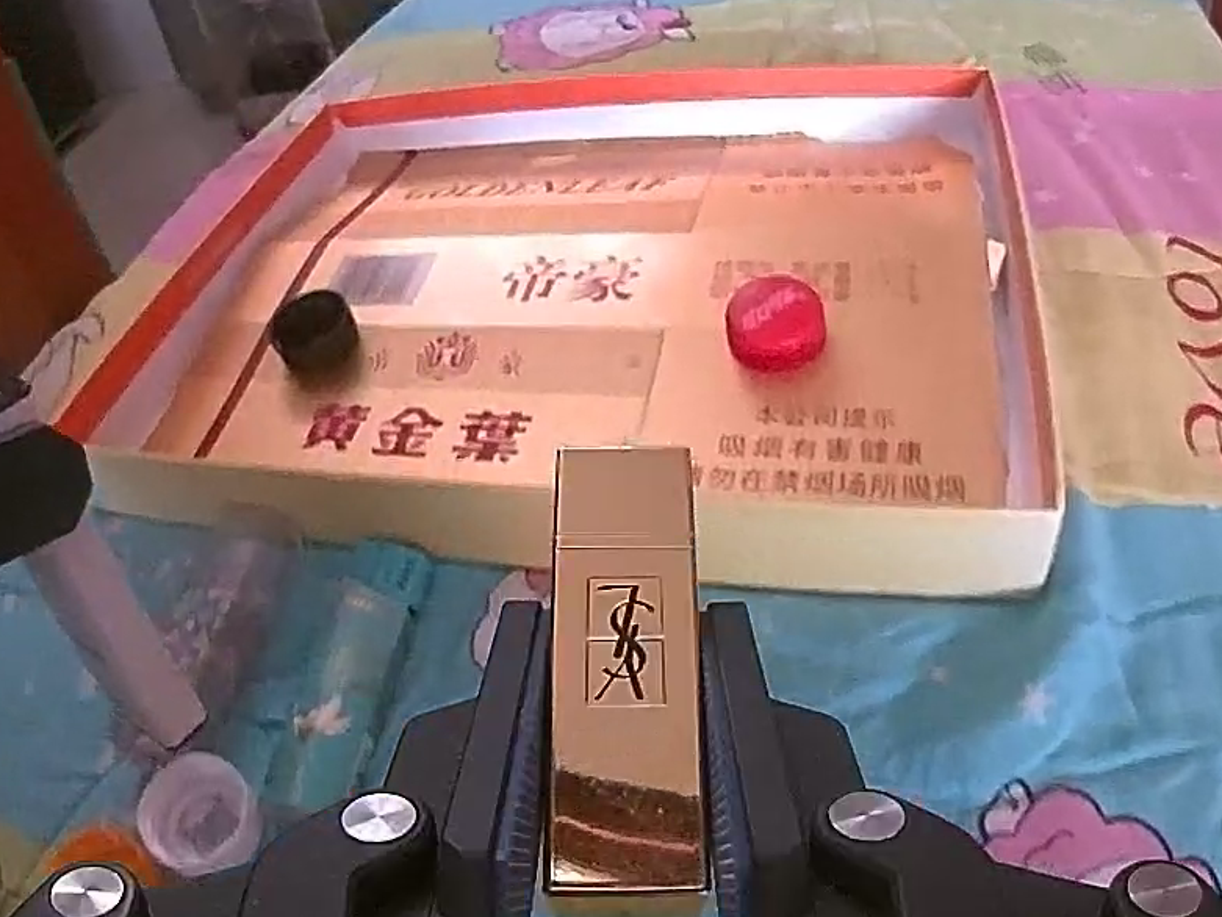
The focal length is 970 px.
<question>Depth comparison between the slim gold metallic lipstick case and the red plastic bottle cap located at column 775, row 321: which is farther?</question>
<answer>the red plastic bottle cap</answer>
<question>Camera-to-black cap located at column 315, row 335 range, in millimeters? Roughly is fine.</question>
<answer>315 millimetres</answer>
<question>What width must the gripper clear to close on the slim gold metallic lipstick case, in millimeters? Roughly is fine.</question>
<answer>17 millimetres</answer>
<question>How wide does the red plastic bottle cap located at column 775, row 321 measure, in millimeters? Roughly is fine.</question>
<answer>29 millimetres</answer>
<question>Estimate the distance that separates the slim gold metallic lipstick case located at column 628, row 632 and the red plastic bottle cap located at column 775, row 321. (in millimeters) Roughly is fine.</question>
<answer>178 millimetres</answer>
